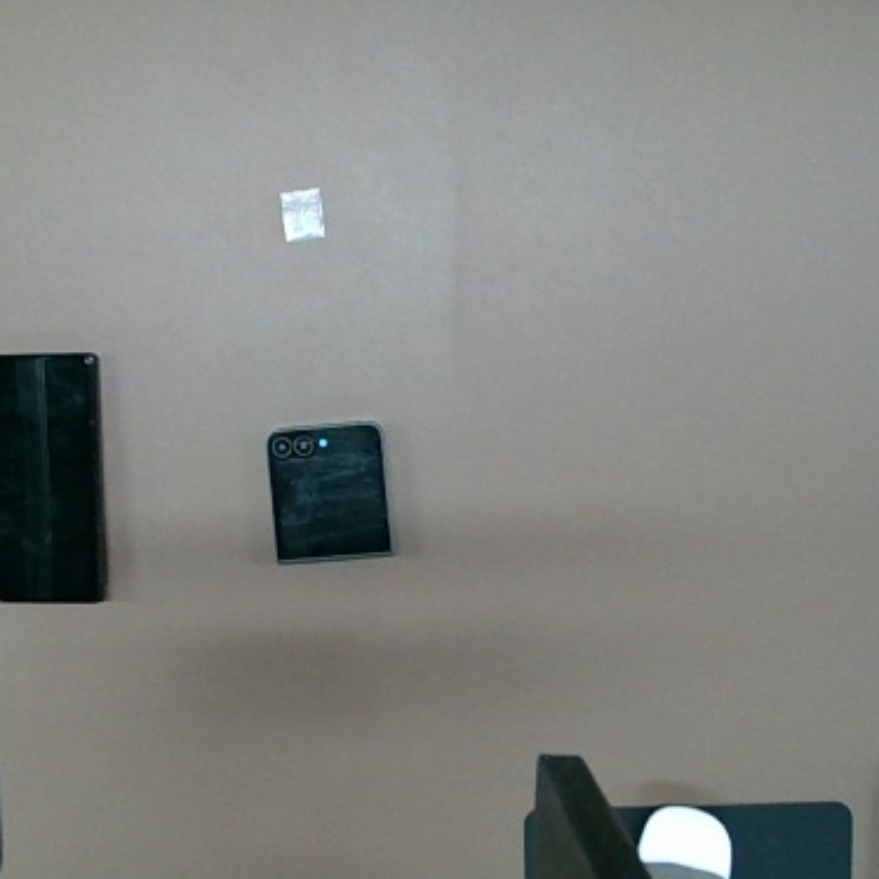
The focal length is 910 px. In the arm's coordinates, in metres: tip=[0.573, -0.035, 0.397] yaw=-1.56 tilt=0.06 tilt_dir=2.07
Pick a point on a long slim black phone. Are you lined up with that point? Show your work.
Long slim black phone: at (45, 492)
Where the gripper would land: (346, 455)
Gap right in the picture ≈ -0.188 m
Gap up in the picture ≈ -0.021 m
Picture right, in the arm's axes = (cos(yaw), sin(yaw)) = (cos(-1.56), sin(-1.56)) = (0.011, -1.000)
Picture up, in the arm's axes = (-sin(yaw), cos(yaw)) = (1.000, 0.011)
Move = gap right × picture right + gap up × picture up = -0.188 × (0.011, -1.000) + (-0.021) × (1.000, 0.011) = (-0.023, 0.188) m
Goal = tip + move = (0.573, -0.035) + (-0.023, 0.188) = (0.550, 0.153) m
Length of the move = √((-0.023)² + 0.188²) = 0.189 m
Lined up (within 0.02 m)? 0.189 ≥ 0.02, so no
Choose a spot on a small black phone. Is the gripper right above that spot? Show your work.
Small black phone: at (327, 480)
Where the gripper would land: (346, 455)
Gap right in the picture ≈ -0.011 m
Gap up in the picture ≈ -0.016 m
Picture right, in the arm's axes = (cos(yaw), sin(yaw)) = (cos(-1.56), sin(-1.56)) = (0.011, -1.000)
Picture up, in the arm's axes = (-sin(yaw), cos(yaw)) = (1.000, 0.011)
Move = gap right × picture right + gap up × picture up = -0.011 × (0.011, -1.000) + (-0.016) × (1.000, 0.011) = (-0.016, 0.011) m
Goal = tip + move = (0.573, -0.035) + (-0.016, 0.011) = (0.557, -0.024) m
Length of the move = √((-0.016)² + 0.011²) = 0.019 m
Lined up (within 0.02 m)? 0.019 < 0.02, so yes
